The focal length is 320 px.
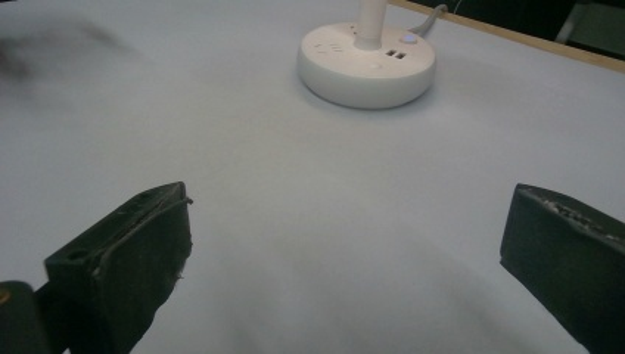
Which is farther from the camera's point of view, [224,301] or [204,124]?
[204,124]

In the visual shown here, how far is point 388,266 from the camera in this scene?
0.522 feet

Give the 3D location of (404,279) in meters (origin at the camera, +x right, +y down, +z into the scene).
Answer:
(0.045, 0.050, 0.154)

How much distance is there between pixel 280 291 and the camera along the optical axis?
5.83 inches

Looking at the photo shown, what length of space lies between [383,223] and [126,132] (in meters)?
0.19

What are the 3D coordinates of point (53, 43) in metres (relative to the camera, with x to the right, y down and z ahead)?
(-0.262, -0.135, 0.323)

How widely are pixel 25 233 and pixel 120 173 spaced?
5.4 centimetres

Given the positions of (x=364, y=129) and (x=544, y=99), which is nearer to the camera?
(x=364, y=129)

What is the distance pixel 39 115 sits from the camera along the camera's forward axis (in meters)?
0.24

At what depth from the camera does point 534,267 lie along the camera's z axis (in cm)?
7.9

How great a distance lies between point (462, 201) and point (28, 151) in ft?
0.92

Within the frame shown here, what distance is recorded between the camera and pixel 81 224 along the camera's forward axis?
0.558 feet

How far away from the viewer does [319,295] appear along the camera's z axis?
147 mm

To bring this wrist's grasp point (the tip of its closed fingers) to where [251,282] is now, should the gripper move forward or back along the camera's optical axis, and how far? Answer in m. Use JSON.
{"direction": "forward", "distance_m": 0.038}

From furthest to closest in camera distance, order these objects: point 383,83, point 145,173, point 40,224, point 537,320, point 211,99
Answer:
point 211,99 → point 383,83 → point 145,173 → point 40,224 → point 537,320

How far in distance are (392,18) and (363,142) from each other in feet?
0.86

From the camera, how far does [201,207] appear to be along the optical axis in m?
0.18

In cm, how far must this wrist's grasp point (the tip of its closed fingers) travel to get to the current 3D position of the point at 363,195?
8.3

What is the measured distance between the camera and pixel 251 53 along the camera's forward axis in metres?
0.32

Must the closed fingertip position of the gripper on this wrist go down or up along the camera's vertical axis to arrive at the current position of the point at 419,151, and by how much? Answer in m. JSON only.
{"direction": "up", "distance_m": 0.024}

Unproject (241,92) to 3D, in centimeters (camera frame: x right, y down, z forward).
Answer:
(-6.0, -7.1, 27.1)

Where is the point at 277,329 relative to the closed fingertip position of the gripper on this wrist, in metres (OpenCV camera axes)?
(-0.023, 0.059, 0.024)

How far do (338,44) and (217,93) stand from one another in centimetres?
11.0

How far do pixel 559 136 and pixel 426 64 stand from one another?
0.372 feet

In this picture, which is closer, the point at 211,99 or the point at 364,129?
the point at 364,129

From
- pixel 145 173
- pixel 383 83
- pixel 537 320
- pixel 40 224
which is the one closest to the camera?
pixel 537 320

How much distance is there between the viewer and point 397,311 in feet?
0.47
